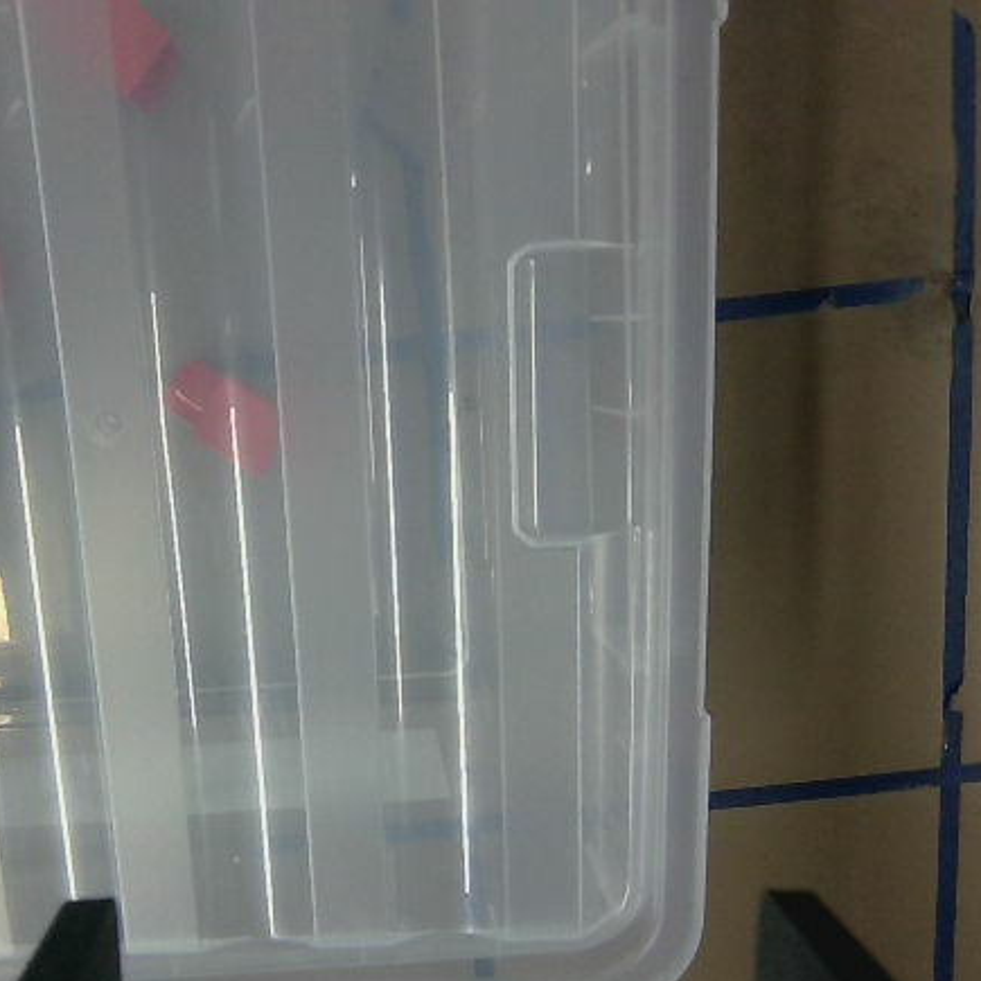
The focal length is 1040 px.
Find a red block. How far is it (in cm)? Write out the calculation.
Position in the image: (226, 411)
Opposite edges: (174, 381), (278, 450)
Apparent size = √((278 − 174)² + (450 − 381)²) = 125 px
Actual size ≈ 4.5 cm
Distance from the camera = focal length × actual size ÷ apparent size = 1040 × 4.5 ÷ 125 = 37.4 cm
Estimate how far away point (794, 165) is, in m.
0.451
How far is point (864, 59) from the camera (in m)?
0.442
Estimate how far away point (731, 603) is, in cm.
49.5
